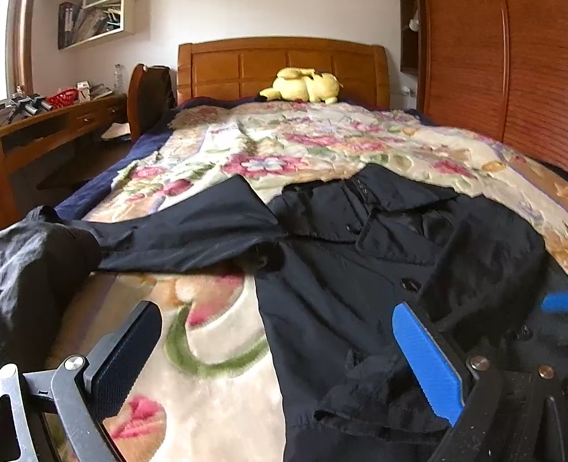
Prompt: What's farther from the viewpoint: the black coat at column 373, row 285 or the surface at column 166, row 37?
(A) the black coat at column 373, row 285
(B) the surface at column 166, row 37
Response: B

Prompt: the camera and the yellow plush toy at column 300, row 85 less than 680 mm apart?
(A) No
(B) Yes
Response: A

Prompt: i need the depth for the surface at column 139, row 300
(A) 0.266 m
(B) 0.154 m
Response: A

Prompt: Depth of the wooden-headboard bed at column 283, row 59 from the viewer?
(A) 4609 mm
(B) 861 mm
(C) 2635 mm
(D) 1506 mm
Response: D

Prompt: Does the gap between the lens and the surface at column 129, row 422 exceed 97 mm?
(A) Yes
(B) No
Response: A

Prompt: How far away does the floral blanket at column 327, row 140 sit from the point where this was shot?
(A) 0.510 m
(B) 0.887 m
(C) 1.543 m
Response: B

